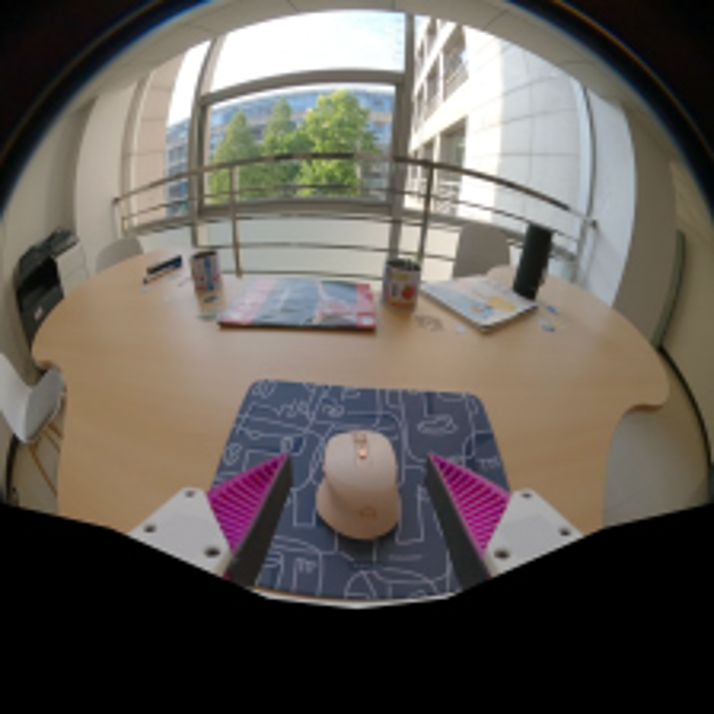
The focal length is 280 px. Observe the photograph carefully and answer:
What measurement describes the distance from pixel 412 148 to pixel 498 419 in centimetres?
179.9

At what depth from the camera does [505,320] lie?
52.7 cm

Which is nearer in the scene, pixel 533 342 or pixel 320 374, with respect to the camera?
pixel 320 374

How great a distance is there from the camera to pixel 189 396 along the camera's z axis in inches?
12.52

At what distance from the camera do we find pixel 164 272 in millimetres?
686

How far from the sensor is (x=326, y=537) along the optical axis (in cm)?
20.1

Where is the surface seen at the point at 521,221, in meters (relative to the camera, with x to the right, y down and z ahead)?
(1.192, -0.980, 1.595)

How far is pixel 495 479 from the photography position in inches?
9.76

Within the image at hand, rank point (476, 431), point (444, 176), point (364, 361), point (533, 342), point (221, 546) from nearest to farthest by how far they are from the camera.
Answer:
point (221, 546) < point (476, 431) < point (364, 361) < point (533, 342) < point (444, 176)

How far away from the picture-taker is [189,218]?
5.613 feet

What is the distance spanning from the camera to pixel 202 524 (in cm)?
7.3

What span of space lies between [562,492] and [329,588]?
0.272 m

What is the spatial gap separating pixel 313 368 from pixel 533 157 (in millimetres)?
3094

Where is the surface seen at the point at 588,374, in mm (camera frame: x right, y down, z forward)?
(459, 37, 409)

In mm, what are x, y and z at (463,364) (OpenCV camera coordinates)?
(164, 14, 410)

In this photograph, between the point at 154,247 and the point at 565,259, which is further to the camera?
the point at 154,247

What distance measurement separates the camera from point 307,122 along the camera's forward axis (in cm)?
133.0

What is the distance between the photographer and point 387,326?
0.481 m

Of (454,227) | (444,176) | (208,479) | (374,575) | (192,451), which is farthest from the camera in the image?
(454,227)

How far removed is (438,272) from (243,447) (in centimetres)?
187.2

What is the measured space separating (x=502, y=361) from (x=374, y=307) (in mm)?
257

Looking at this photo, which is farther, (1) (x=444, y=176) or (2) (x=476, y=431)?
(1) (x=444, y=176)

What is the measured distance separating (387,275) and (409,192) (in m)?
1.390
